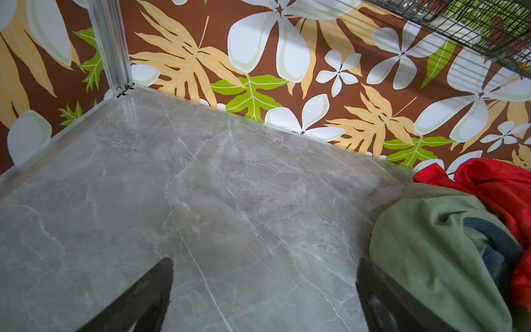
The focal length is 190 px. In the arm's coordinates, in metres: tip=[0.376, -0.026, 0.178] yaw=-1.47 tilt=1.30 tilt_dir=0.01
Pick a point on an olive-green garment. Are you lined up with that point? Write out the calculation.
Olive-green garment: pixel (428, 251)
Spot straight below the gripper: (218, 329)
Gap right in the image ≈ 0.267 m
Gap up in the image ≈ 0.075 m
Image right, in the arm's axes = (cos(yaw), sin(yaw)) = (cos(-1.47), sin(-1.47)) = (0.101, -0.995)
Image up, in the arm's axes = (-sin(yaw), cos(yaw)) = (0.995, 0.101)
Move = gap right * image right + gap up * image up = 0.267 * (0.101, -0.995) + 0.075 * (0.995, 0.101) = (0.102, -0.258) m
New position = tip + move = (0.376, -0.026) + (0.102, -0.258) = (0.478, -0.284) m
Length of the move = sqrt(0.102^2 + (-0.258)^2) = 0.277 m
Lined up (within 0.02 m)? 0.277 >= 0.02, so no
